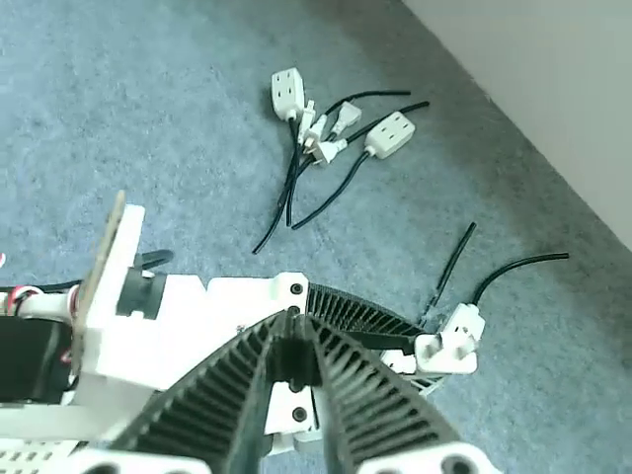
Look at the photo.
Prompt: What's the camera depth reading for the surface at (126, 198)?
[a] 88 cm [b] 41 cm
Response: b

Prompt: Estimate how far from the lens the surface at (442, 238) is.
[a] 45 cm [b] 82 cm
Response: a

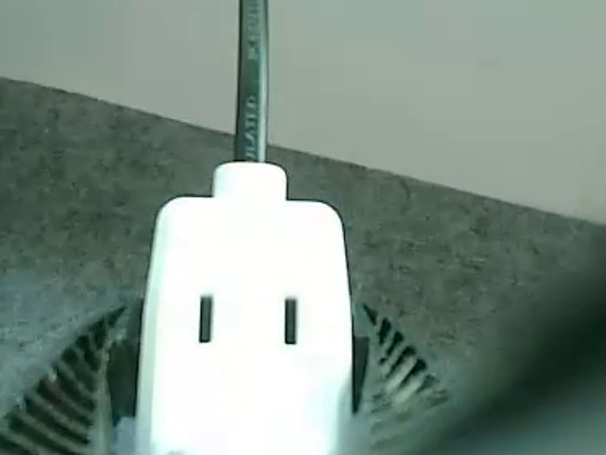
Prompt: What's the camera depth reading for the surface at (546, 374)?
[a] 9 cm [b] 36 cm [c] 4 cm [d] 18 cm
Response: b

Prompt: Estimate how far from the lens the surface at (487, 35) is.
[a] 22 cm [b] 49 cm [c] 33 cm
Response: c

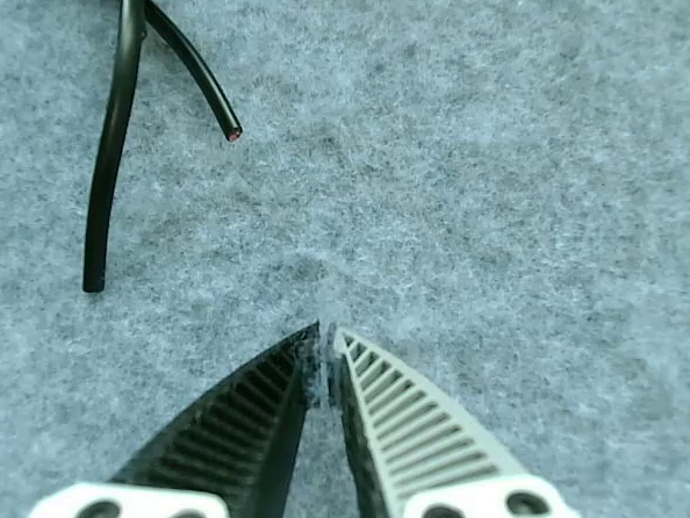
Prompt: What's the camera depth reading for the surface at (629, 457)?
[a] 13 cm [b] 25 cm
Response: a

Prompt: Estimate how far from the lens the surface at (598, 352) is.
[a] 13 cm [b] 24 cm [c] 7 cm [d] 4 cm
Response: a

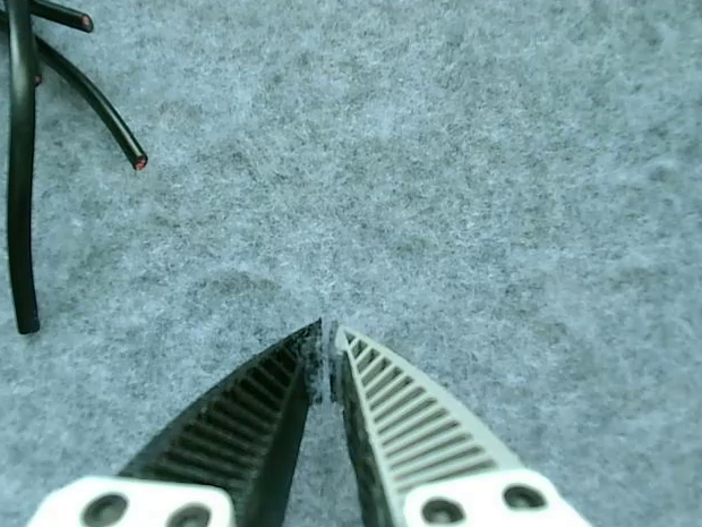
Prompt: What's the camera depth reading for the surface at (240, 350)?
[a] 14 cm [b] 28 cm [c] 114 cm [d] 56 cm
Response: a

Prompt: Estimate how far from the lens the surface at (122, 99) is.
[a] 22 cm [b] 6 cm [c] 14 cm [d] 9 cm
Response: c

